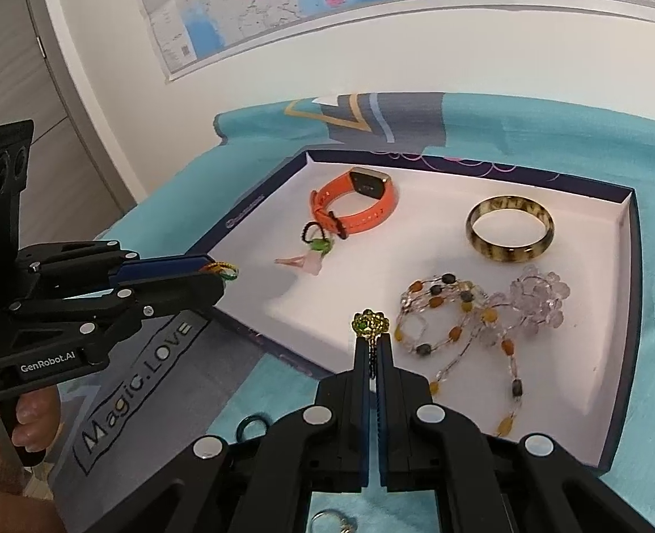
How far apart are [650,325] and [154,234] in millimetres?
480

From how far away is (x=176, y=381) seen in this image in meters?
0.218

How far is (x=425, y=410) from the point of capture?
0.251 ft

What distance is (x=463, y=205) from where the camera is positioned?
0.246 metres

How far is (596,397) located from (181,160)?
3.283 ft

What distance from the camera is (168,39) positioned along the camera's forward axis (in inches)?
21.86

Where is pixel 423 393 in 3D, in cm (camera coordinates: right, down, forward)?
(2.6, 3.5, 8.8)

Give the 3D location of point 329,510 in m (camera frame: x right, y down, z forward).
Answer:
(-0.003, 0.112, 0.132)

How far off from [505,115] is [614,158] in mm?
116

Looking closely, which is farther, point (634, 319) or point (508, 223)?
point (508, 223)

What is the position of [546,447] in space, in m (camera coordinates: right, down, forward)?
(0.047, 0.041, 0.058)

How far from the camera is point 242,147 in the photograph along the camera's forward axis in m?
0.517

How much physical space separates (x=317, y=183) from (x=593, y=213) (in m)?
0.241

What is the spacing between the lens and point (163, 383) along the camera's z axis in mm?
220

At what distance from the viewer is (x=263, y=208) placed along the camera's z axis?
31.3 centimetres

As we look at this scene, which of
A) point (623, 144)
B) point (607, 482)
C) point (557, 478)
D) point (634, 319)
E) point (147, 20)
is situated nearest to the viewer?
point (557, 478)

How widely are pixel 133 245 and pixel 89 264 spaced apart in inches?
10.08

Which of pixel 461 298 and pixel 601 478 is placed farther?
pixel 461 298

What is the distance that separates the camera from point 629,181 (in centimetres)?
21.4

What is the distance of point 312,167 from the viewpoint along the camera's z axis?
1.116 feet

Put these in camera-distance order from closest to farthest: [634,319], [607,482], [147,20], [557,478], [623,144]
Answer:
[557,478], [607,482], [634,319], [623,144], [147,20]

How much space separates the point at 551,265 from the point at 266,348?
18.0 cm

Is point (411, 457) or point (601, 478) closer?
point (411, 457)
